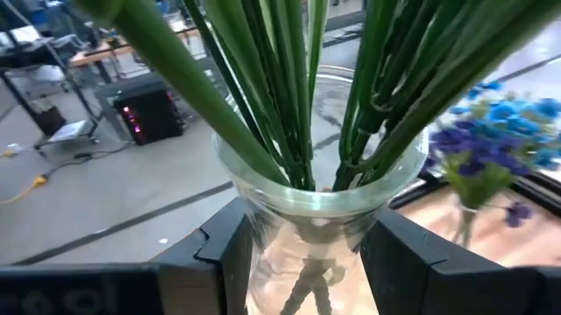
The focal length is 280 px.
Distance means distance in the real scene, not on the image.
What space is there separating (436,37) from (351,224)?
44 mm

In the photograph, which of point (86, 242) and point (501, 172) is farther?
point (86, 242)

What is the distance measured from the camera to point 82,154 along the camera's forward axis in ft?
9.219

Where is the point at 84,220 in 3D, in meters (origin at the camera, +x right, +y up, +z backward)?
(-1.454, -0.451, -2.065)

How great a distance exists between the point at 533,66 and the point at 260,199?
380.7 cm

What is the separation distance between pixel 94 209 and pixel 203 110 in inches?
100.79

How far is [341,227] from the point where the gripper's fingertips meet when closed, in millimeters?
40

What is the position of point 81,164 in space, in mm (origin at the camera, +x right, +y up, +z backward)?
(-1906, -49, -2672)

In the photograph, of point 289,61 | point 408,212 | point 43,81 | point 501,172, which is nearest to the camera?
point 289,61

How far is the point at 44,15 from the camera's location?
8.419 ft

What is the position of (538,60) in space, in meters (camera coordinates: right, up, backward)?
(2.589, 1.001, -2.835)

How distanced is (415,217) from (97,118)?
133.81 inches

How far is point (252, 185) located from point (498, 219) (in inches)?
27.35

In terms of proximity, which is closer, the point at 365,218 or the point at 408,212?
the point at 365,218

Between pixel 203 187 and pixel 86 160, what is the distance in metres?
1.444

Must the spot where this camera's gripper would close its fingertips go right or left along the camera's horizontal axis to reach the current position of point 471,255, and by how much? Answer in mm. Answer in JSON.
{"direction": "right", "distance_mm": 33}

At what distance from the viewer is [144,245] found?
179.3cm

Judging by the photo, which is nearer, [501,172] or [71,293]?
[71,293]

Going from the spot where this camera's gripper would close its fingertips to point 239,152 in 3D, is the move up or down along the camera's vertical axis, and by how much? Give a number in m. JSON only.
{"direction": "up", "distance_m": 0.021}

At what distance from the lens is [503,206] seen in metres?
0.603

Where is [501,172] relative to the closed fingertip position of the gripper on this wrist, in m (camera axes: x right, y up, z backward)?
(0.305, 0.000, -0.293)

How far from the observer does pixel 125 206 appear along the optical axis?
2.118 m

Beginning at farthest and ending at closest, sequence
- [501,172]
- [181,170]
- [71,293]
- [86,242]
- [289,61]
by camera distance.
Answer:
[181,170]
[86,242]
[501,172]
[289,61]
[71,293]

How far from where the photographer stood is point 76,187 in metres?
2.411

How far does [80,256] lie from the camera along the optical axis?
179.5 centimetres

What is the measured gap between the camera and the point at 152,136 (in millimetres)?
2783

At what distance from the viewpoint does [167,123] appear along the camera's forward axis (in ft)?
9.012
